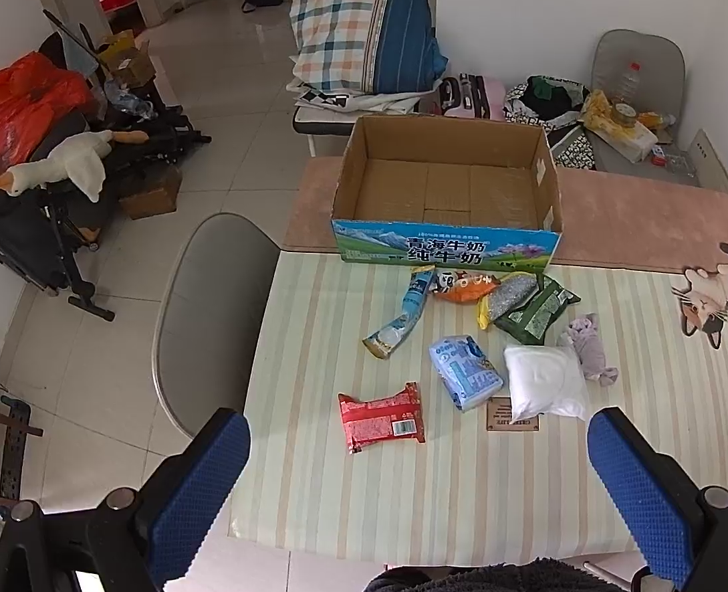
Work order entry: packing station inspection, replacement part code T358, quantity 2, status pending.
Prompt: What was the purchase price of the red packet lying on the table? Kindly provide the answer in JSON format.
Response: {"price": null, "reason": "The purchase price cannot be determined from the photo."}

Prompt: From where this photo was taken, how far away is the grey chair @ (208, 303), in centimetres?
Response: 56.9 centimeters

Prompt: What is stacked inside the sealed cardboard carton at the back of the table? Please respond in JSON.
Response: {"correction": "The carton is not sealed; it is open at the top and appears empty.", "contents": null}

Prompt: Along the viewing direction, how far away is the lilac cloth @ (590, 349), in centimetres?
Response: 49.8 centimeters

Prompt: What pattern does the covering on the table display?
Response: Lengthwise stripes

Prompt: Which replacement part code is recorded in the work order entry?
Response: T358

